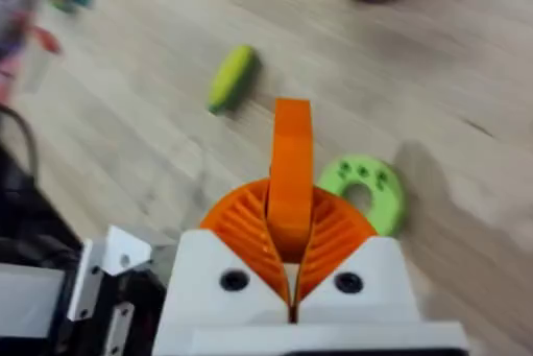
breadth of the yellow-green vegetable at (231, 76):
44 mm
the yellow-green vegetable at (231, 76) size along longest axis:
88 mm
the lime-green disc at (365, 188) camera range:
393 mm
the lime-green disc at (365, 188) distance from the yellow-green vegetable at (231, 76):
210 mm
